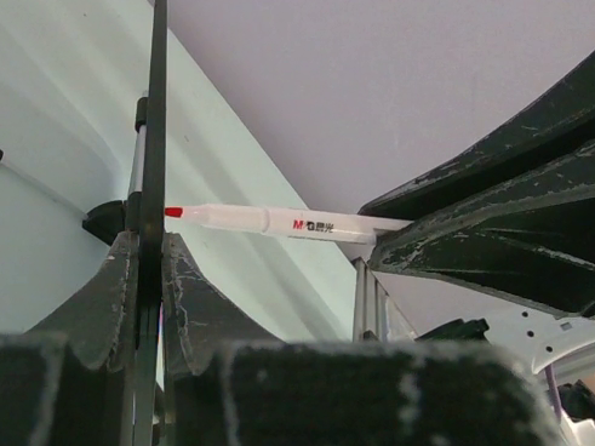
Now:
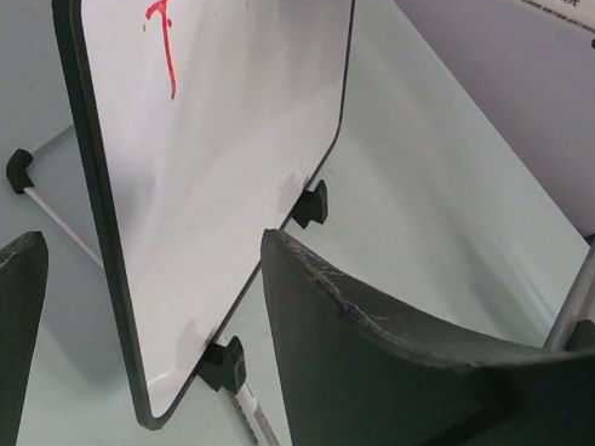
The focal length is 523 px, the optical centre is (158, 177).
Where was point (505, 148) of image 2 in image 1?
[297, 199]
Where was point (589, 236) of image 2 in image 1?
[353, 261]
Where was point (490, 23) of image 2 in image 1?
[279, 100]
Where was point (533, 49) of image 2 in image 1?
[310, 121]
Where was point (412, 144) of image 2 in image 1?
hidden
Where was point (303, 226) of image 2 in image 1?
hidden
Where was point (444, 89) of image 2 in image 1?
[254, 154]
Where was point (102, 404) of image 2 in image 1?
out of view
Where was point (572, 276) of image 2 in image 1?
[352, 297]
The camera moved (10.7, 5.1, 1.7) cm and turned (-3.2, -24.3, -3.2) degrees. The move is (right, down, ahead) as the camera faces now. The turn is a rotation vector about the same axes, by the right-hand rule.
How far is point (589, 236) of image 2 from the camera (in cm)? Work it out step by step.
In image 1: (353, 261)
Lens distortion: too large to triangulate
Depth by eye: about 67.0 cm
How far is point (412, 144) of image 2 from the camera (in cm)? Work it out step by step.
In image 1: hidden, so can't triangulate
Depth by eye: about 53.4 cm
